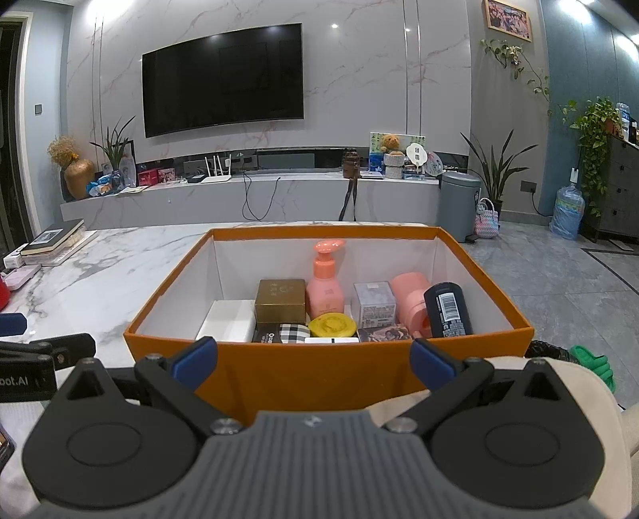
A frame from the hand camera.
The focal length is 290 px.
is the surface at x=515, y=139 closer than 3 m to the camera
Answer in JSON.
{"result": true}
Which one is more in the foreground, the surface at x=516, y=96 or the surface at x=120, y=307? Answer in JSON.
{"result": "surface at x=120, y=307"}
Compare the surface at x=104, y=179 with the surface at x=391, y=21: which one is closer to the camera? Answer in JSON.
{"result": "surface at x=391, y=21"}
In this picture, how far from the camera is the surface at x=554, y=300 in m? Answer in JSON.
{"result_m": 1.1}
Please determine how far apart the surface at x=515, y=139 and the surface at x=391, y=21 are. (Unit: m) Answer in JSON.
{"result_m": 1.3}
